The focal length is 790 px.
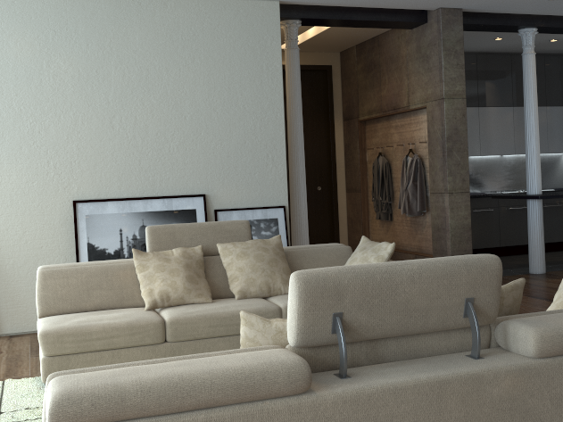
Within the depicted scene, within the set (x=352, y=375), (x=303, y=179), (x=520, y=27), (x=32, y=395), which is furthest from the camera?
(x=520, y=27)

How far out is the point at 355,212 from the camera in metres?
10.8

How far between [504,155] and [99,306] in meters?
8.06

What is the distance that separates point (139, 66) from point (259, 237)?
1.94 m

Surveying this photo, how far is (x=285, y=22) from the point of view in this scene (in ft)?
26.8

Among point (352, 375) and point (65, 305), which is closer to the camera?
point (352, 375)

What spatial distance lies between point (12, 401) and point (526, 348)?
3248 millimetres

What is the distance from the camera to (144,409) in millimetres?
2268

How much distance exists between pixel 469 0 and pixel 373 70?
7.24 feet

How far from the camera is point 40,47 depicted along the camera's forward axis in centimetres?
709

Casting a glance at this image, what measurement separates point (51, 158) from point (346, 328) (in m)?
5.09

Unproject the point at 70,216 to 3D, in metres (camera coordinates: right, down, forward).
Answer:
(-1.86, 0.04, 7.20)

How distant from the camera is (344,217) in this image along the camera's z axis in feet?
36.4

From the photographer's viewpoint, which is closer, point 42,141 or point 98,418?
point 98,418

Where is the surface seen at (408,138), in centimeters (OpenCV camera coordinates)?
(152, -87, 937)

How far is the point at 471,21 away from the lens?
867cm

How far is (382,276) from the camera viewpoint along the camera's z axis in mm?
2651

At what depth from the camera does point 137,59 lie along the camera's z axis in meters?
7.33

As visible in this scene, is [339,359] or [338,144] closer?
[339,359]

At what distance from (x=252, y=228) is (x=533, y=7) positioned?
12.8 ft

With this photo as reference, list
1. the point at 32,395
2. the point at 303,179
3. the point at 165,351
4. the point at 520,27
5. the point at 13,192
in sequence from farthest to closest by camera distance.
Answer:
the point at 520,27 > the point at 303,179 > the point at 13,192 > the point at 165,351 > the point at 32,395

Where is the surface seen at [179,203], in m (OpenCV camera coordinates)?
(-0.94, -0.07, 7.45)

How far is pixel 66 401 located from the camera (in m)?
2.21
